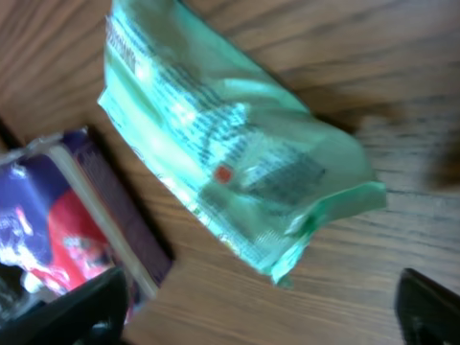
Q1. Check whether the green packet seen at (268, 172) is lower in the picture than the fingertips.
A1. no

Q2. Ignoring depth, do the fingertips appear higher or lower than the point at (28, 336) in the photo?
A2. higher

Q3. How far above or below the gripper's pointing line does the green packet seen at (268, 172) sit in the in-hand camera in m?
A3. up by 0.029 metres

